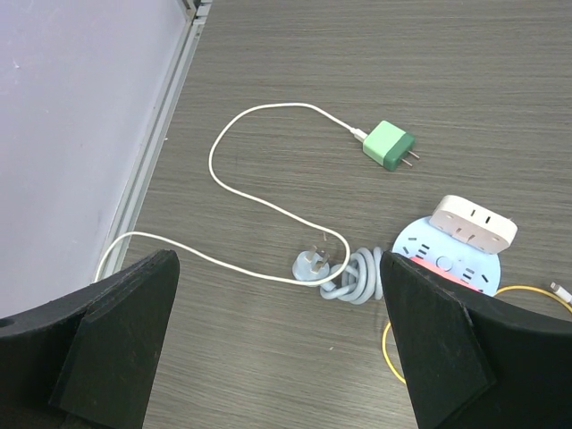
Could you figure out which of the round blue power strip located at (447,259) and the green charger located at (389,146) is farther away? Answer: The green charger, by depth.
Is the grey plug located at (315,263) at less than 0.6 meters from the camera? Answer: Yes
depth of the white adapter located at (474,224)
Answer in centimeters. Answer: That's 29.0 centimeters.
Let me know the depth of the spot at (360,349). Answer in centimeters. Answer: Approximately 34.9 centimeters.
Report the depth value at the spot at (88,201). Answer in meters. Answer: That's 0.458 meters.
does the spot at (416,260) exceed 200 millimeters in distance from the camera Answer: Yes
